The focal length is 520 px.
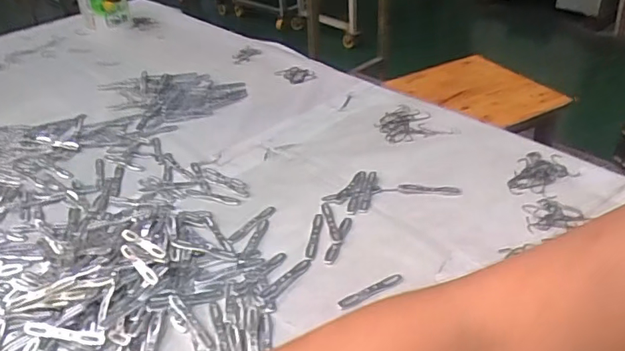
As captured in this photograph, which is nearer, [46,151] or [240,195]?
[240,195]

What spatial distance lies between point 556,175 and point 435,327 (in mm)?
425

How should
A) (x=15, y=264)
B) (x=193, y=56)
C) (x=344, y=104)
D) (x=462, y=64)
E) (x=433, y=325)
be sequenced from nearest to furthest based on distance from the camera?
(x=433, y=325) → (x=15, y=264) → (x=344, y=104) → (x=193, y=56) → (x=462, y=64)

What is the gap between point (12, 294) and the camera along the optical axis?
49.0cm

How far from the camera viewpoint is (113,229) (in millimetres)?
552

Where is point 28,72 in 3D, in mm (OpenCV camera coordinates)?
(-474, -173, 865)

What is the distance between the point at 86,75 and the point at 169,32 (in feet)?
0.66

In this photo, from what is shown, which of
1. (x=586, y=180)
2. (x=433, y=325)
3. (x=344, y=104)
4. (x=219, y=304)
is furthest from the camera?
(x=344, y=104)

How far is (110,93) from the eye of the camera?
835 mm

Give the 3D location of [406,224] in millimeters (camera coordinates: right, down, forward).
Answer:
(100, 52, 553)

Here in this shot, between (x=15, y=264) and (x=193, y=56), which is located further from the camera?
(x=193, y=56)

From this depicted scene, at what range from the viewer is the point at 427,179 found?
1.997 feet

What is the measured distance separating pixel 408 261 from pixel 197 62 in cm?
60.0

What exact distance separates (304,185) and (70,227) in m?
0.26

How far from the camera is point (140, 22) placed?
1.07 metres

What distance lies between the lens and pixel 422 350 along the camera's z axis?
9.79 inches

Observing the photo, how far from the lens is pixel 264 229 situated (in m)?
0.55

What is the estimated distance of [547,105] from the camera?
1090 millimetres

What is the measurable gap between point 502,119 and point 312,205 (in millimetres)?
621

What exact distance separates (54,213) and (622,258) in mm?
564

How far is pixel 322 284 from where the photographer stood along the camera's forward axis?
48.6 cm

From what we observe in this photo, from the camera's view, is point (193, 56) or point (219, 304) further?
point (193, 56)

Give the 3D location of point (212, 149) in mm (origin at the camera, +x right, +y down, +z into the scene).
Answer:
(-132, -34, 683)
